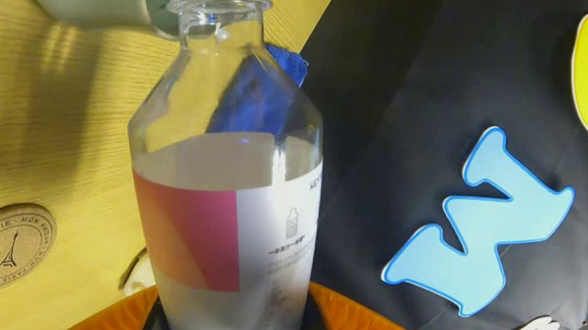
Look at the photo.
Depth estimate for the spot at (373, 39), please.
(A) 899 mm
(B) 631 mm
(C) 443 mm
(C) 443 mm
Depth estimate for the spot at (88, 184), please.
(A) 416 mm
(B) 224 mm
(B) 224 mm
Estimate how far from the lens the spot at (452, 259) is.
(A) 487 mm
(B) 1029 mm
(A) 487 mm
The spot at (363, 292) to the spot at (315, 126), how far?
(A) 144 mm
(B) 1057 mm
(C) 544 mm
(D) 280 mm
(C) 544 mm
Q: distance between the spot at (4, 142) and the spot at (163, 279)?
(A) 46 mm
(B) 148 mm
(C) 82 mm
(B) 148 mm
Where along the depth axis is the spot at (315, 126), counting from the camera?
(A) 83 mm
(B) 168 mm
(A) 83 mm
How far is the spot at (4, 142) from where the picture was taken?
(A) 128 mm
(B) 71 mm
(A) 128 mm
